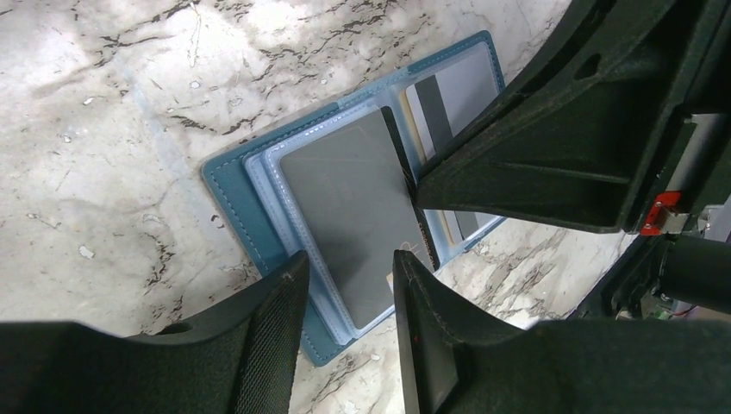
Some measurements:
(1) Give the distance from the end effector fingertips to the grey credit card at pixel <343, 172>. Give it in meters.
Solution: The fingertips are 0.036 m from the grey credit card at pixel <343, 172>.
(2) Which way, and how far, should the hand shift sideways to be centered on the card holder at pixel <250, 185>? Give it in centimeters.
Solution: Maybe 3.7 cm to the left.
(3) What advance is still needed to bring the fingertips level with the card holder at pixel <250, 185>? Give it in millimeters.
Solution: 16 mm from the fingertips.
